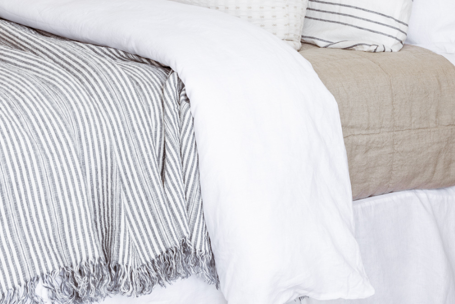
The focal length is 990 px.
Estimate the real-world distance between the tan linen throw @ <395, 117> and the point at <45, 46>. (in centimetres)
95.6 centimetres.

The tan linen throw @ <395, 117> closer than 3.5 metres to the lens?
Yes.

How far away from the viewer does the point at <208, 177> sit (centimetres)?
229.6 centimetres.

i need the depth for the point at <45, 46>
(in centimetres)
258.4 centimetres.

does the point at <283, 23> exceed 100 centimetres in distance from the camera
Yes.

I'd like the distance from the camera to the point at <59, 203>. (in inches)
86.8 inches.

